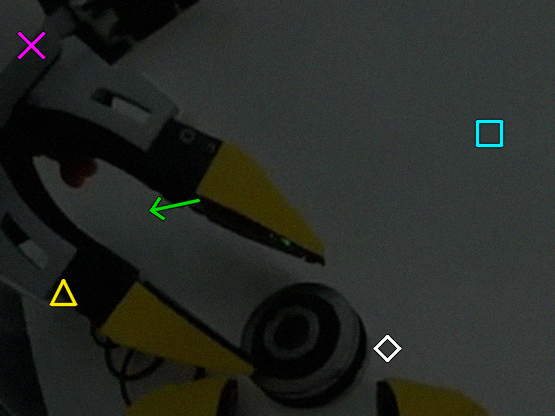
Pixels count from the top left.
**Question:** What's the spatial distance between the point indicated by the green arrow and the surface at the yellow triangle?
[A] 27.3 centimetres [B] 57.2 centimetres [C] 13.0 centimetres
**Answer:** [C] 13.0 centimetres

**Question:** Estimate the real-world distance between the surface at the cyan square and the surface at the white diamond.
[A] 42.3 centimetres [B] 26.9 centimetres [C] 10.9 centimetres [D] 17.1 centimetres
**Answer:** [C] 10.9 centimetres

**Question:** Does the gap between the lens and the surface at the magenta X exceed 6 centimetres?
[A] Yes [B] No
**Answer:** [A] Yes

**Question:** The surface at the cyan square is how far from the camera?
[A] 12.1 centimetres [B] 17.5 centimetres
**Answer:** [B] 17.5 centimetres

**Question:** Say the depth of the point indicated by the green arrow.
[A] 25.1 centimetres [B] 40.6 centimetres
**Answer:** [A] 25.1 centimetres

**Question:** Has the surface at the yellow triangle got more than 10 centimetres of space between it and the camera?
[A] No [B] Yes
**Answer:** [B] Yes

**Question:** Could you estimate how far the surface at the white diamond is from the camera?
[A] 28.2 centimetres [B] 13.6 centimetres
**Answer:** [B] 13.6 centimetres

